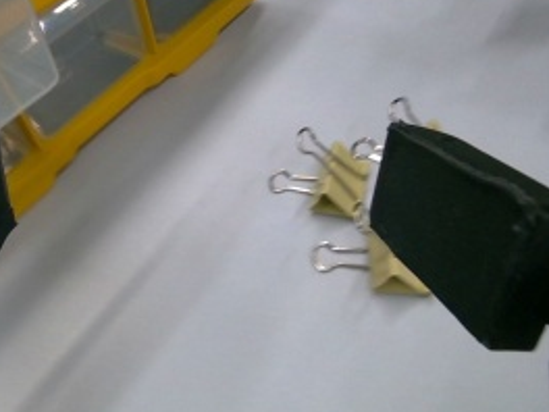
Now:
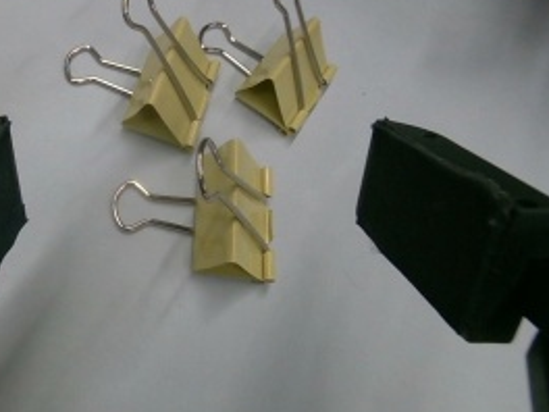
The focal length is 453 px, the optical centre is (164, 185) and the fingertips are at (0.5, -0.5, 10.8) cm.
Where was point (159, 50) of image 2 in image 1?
[324, 163]
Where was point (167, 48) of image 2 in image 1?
[329, 161]
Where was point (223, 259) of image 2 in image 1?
[387, 274]
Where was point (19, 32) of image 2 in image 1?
[240, 170]
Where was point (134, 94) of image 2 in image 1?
[315, 192]
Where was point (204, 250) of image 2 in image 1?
[376, 274]
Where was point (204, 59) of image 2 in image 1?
[357, 163]
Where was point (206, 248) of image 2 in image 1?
[377, 271]
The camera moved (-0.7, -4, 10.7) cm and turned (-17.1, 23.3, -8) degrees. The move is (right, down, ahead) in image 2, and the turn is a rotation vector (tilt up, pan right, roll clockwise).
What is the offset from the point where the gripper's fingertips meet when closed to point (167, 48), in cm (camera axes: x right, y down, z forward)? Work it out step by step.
In image 1: (329, 161)
Lens distortion: small, but the point shifts too little to triangulate reliably
Depth by eye ~ 15.9 cm
Right of the camera = (x - centre x) * depth / focal length = (167 - 164) * 15.9 / 453 = 0.1 cm
Down from the camera = (y - centre y) * depth / focal length = (48 - 185) * 15.9 / 453 = -4.8 cm
From the fingertips = (right, down, depth) - fingertips = (0.1, -4.8, 15.9) - (0.5, -0.5, 10.8) = (-0.4, -4.3, 5.1) cm
Between the fingers? no
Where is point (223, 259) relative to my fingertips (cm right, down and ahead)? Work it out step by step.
In image 1: (387, 274)
Lens distortion: small
With the camera's turn undone = (387, 274) rotated by (17.1, -23.3, 8) degrees = (181, 149)
Shift in y = 149 - 259 = -110 px
Pixels from centre = 149 - 185 = -36 px
Depth = (focal length * move down - pixels from centre * move ahead) / shift = (453 * (-4) - (-36) * 10.7) / (-110) = (-1812 - (-385.2)) / (-110) = -1426.8 / (-110) = 13.0 cm
Right of the camera = (x - centre x) * depth / focal length = (223 - 164) * 13.0 / 453 = 1.7 cm
Down from the camera = (y - centre y) * depth / focal length = (259 - 185) * 13.0 / 453 = 2.1 cm
From the fingertips = (right, down, depth) - fingertips = (1.7, 2.1, 13.0) - (0.5, -0.5, 10.8) = (1.2, 2.6, 2.2) cm
Between the fingers? no
